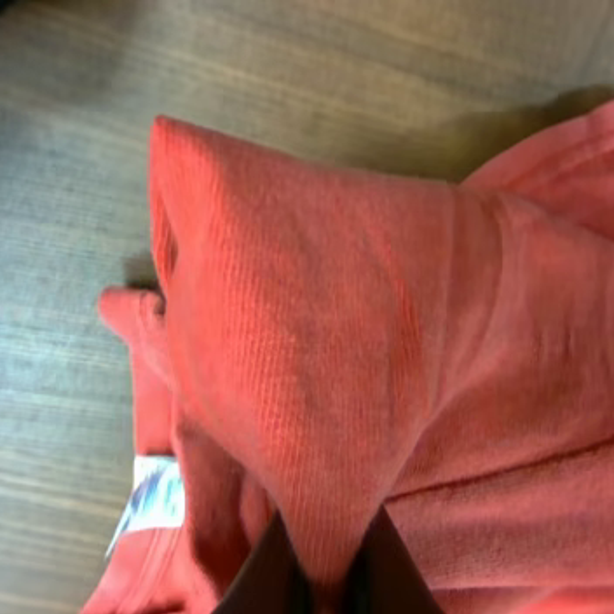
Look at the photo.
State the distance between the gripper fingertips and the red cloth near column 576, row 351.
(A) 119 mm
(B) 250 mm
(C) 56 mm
(A)
